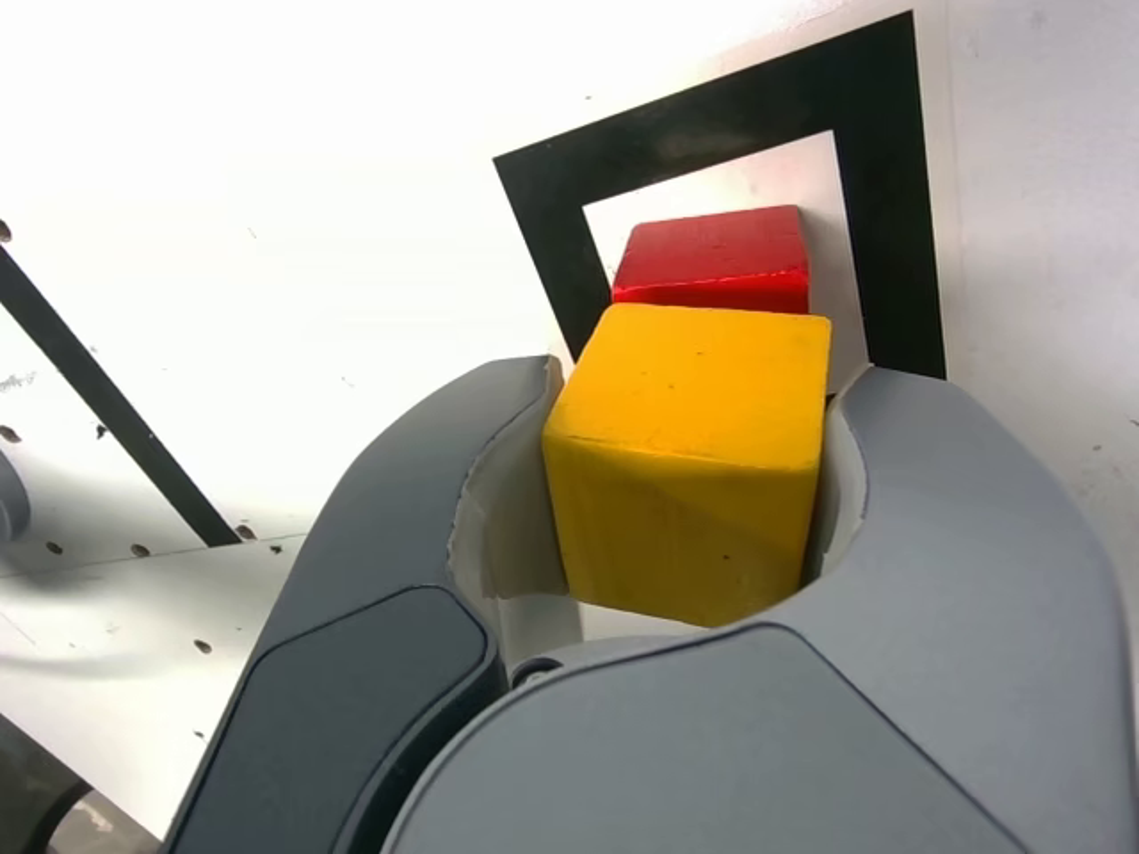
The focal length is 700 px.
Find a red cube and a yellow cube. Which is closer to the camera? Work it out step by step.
Red cube: pixel (712, 262), depth ≈ 14.9 cm
Yellow cube: pixel (689, 461), depth ≈ 9.6 cm
Comparison: 9.6 < 14.9
Closer to the camera: yellow cube
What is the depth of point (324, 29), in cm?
16.6
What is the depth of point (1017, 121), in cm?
14.8
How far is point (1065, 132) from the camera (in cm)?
14.7
